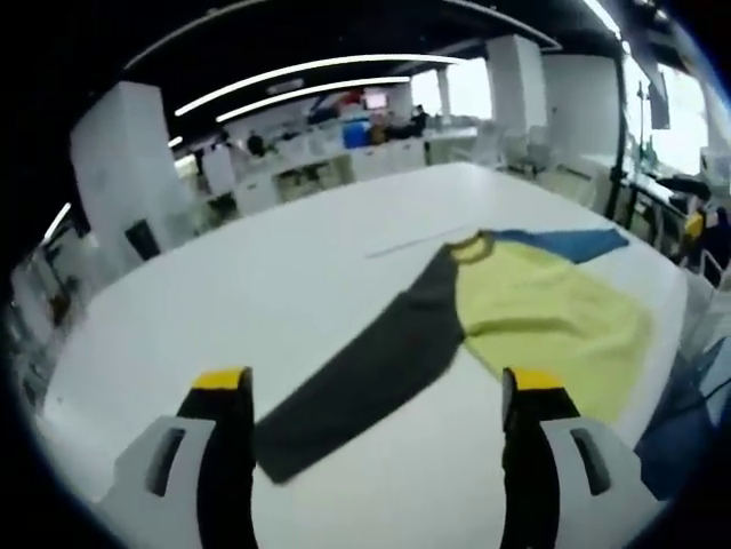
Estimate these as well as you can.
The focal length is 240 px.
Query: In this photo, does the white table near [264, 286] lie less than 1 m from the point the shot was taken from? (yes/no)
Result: yes
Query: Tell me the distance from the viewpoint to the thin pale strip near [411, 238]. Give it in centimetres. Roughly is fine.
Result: approx. 55 cm
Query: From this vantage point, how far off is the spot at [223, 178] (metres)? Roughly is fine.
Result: approx. 1.87 m
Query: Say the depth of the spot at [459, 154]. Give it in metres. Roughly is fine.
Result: approx. 2.06 m
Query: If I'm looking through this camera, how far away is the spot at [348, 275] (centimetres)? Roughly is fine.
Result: approx. 47 cm
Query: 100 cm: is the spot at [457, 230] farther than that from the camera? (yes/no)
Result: no
